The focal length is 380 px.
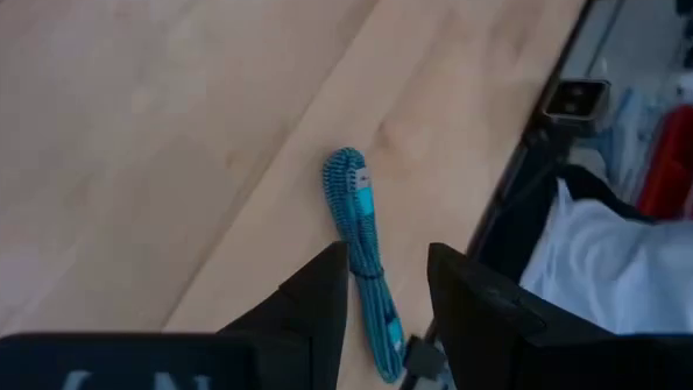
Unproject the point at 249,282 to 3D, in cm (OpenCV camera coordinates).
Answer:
(-4.9, 4.4, 19.3)

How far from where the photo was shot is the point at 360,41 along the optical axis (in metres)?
0.208

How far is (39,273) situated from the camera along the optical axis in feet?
0.448

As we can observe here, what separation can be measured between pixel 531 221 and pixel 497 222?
56mm

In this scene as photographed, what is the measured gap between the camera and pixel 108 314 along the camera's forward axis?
0.505 feet

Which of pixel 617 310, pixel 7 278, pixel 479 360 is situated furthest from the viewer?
pixel 617 310

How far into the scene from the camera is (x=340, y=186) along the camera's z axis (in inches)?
7.92

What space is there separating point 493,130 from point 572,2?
17.9cm

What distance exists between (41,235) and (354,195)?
0.433 ft

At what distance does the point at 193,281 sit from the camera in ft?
0.570

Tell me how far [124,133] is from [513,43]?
0.296 meters

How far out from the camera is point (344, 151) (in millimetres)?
203

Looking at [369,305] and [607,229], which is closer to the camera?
[369,305]

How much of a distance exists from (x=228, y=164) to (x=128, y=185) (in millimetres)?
41

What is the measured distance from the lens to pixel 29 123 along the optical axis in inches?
5.00

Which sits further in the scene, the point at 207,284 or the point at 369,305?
the point at 369,305

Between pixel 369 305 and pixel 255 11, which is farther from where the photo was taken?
pixel 369 305

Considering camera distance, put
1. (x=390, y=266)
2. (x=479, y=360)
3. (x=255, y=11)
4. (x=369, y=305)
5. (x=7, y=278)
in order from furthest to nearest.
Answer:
(x=390, y=266), (x=369, y=305), (x=255, y=11), (x=7, y=278), (x=479, y=360)

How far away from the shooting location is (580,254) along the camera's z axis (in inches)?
17.86

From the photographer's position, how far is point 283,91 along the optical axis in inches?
7.26

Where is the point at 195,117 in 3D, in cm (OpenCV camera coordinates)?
(-6.4, -3.3, 16.0)

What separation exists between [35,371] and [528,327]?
0.063 metres

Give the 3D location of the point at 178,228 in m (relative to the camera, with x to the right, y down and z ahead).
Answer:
(-0.073, 0.015, 0.165)
